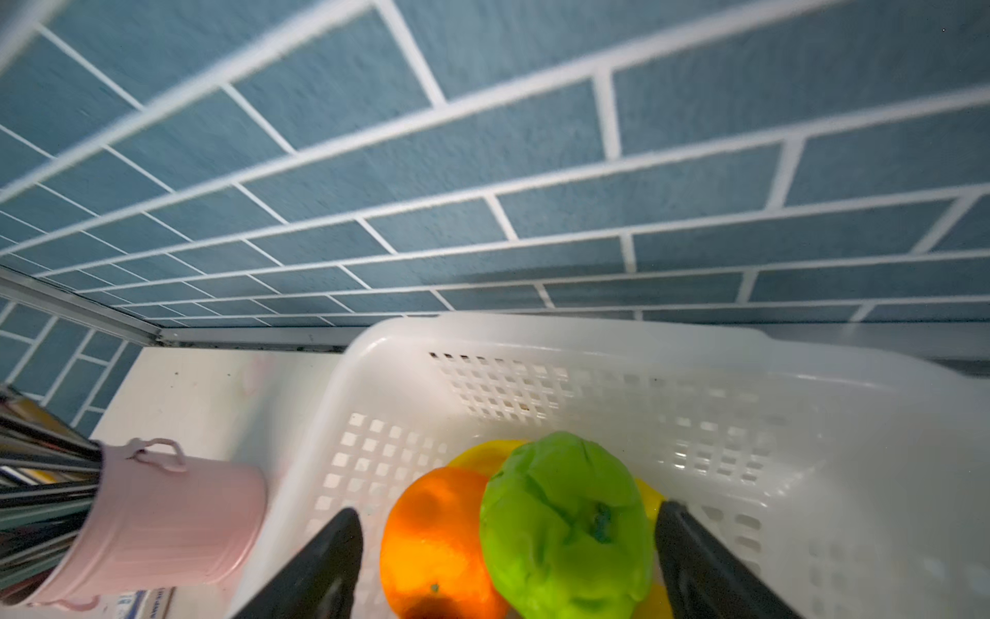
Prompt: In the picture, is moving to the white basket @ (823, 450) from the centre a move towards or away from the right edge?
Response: towards

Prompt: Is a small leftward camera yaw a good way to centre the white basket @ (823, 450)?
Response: no

